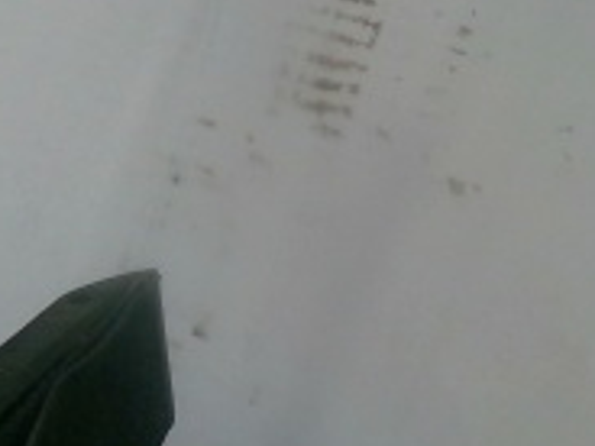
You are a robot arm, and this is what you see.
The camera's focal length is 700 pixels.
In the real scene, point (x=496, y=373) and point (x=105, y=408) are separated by 27.8 cm, point to point.
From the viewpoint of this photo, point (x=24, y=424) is 6.7 cm away.
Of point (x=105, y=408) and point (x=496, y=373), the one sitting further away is point (x=496, y=373).
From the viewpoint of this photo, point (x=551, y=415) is 32.2 cm away.
